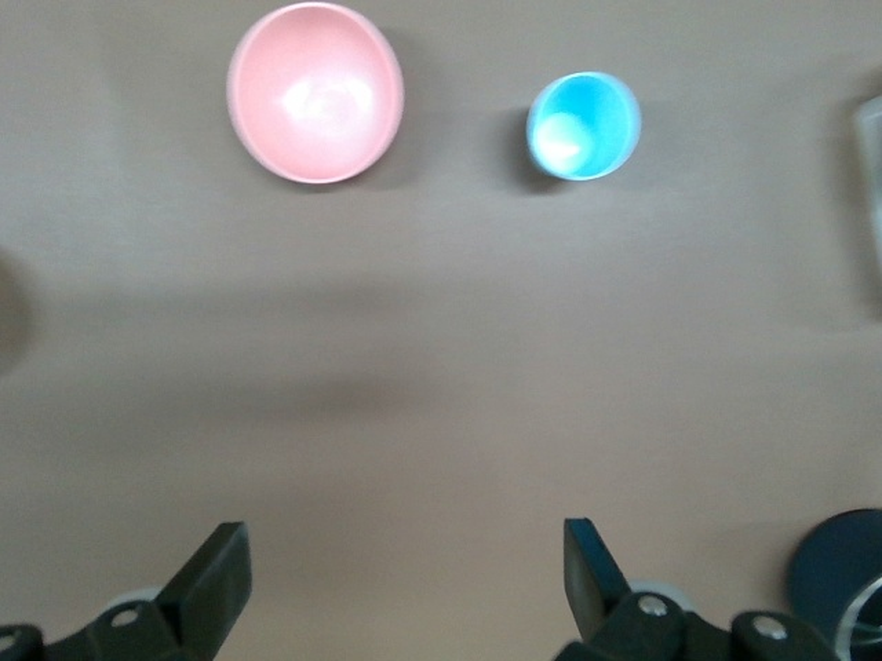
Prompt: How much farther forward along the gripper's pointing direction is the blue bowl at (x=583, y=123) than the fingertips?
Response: About 32.0 cm along the axis.

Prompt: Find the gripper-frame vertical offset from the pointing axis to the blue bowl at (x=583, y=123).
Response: It's 20.5 cm up.

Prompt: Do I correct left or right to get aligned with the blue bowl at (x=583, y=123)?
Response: Right, no doubt.

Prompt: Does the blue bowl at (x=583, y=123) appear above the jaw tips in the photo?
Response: Yes.

